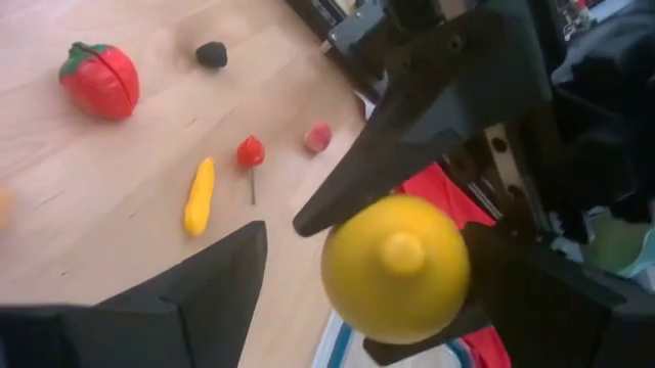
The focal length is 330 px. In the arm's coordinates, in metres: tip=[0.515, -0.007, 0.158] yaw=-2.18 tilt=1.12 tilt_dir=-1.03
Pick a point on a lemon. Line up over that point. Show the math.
Lemon: pixel (394, 268)
Where the gripper would land: (177, 322)
Offset right in the image ~ -0.006 m, after correcting for the viewing angle (in raw pixels, the point is right of the landing spot)
Offset up in the image ~ -0.016 m, after correcting for the viewing angle (in raw pixels, the point is above the landing spot)
Image right, in the arm's axes = (cos(yaw), sin(yaw)) = (cos(-2.18), sin(-2.18)) = (-0.572, -0.820)
Image up, in the arm's axes = (-sin(yaw), cos(yaw)) = (0.820, -0.572)
Move = offset right * image right + offset up * image up = -0.006 * (-0.572, -0.820) + (-0.016) * (0.820, -0.572) = (-0.010, 0.014) m
Target = tip + move = (0.515, -0.007) + (-0.010, 0.014) = (0.505, 0.007) m
Length of the move = sqrt((-0.010)**2 + 0.014**2) = 0.017 m
Lined up before the move (within 0.02 m)? 0.017 < 0.02, so yes
